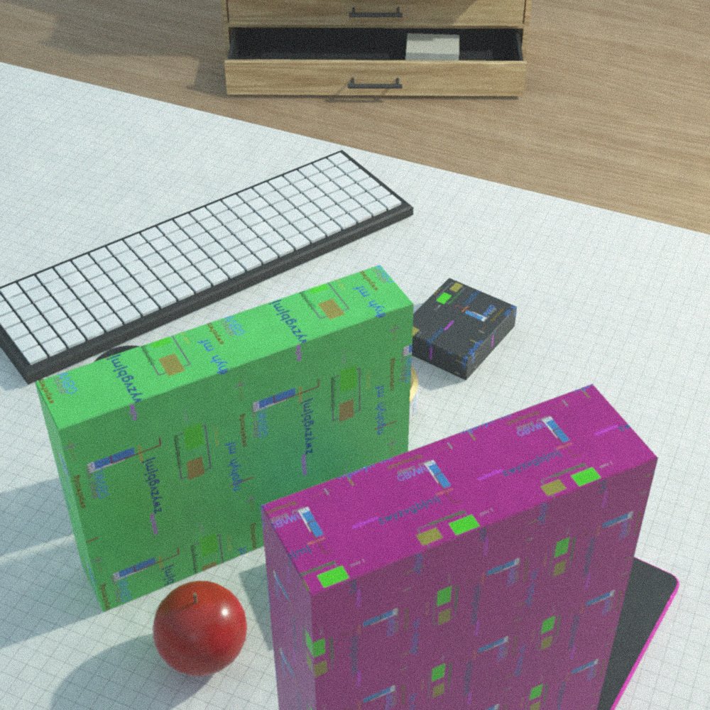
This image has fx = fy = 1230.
(1) Of the two, the box @ [226, 428] and the keyboard @ [189, 263], which one is farther back?
Solution: the keyboard
(2) How far off is pixel [292, 664] from whoever took this picture? In centimetres, please.
Solution: 65.5 cm
(3) I'm wondering how far the keyboard @ [189, 263] is from the box @ [226, 428]. In centimetres, please.
Solution: 37.4 cm
(4) I need to know which is nearer the camera, pixel [145, 339] or pixel [393, 432].
Solution: pixel [393, 432]
(5) What depth does the camera see pixel [252, 236] at? In centimetres, please.
Solution: 123.8 cm
(6) I want to know how far pixel [353, 204] is from the camera. In centimetres, please.
Solution: 127.7 cm
